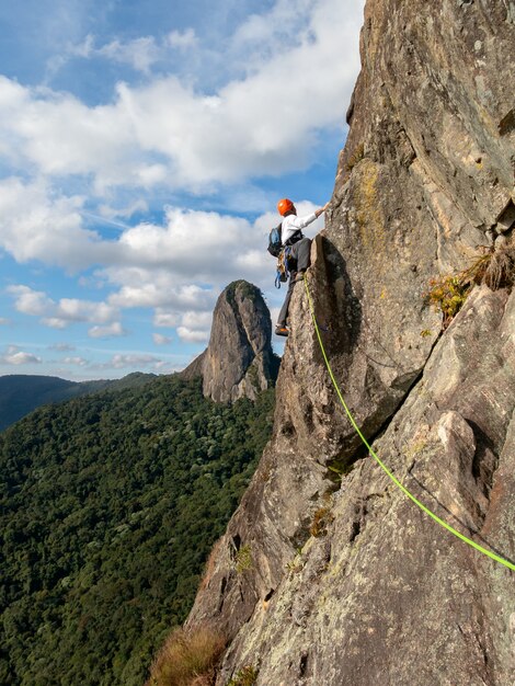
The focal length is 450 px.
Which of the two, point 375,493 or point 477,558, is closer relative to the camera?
point 477,558

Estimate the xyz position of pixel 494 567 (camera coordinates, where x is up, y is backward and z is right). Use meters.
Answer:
(-2.22, -4.41, 2.35)

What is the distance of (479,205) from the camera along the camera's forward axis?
6.00 metres

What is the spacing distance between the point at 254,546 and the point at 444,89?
10556 millimetres

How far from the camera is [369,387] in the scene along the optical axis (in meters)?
8.34

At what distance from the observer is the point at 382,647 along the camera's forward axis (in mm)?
5137

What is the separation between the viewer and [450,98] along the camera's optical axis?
18.5 feet

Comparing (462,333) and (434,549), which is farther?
(462,333)

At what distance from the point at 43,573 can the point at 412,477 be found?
80.0m

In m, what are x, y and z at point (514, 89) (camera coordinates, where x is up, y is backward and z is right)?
(2.62, -4.61, 2.66)

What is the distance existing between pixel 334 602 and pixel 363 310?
195 inches

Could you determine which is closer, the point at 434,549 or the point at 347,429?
the point at 434,549

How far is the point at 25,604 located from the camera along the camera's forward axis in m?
62.5

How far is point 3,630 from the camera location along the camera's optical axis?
5897cm

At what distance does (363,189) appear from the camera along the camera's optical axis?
8.34m

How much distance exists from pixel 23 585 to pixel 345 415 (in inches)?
3079

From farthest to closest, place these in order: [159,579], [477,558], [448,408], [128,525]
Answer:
[128,525] → [159,579] → [448,408] → [477,558]

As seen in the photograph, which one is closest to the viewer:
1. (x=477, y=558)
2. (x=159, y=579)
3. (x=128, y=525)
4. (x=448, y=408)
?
(x=477, y=558)

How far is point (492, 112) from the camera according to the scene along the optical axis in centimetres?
485

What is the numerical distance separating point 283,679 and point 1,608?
76.3 meters

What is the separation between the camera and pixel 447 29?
500 centimetres

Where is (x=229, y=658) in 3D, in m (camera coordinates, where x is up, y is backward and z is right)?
(-6.61, -9.36, -0.59)

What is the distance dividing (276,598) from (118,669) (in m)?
46.3
